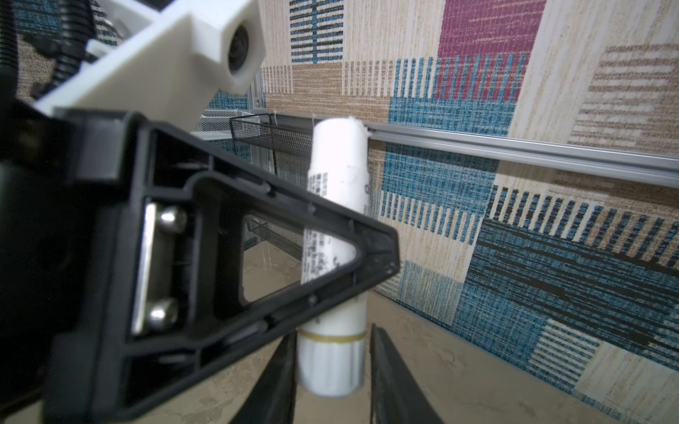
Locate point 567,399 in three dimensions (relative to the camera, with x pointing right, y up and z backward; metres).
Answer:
(0.397, -0.305, -0.408)

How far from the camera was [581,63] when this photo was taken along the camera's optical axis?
0.319m

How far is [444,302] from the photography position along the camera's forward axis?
54.0 cm

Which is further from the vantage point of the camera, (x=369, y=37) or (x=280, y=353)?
(x=369, y=37)

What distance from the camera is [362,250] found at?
7.8 centimetres

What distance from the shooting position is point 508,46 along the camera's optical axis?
14.05 inches

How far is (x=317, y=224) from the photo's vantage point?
76mm

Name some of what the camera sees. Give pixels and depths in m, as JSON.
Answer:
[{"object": "glue stick", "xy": [338, 165], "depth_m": 0.088}]

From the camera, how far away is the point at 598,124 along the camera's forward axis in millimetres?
328

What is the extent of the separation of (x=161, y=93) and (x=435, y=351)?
55.9 centimetres

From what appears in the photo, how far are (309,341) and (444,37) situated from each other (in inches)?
19.13

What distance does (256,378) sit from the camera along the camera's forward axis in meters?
0.416

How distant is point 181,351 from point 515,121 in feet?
1.584

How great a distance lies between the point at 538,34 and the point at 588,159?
0.177 metres

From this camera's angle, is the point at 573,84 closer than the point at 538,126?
Yes

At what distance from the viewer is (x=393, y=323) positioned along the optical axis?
20.97 inches

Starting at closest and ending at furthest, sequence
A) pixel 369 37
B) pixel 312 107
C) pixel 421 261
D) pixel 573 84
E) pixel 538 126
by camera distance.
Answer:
pixel 573 84 < pixel 538 126 < pixel 369 37 < pixel 421 261 < pixel 312 107

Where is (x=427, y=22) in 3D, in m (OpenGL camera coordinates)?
(0.156, 0.300, -0.408)
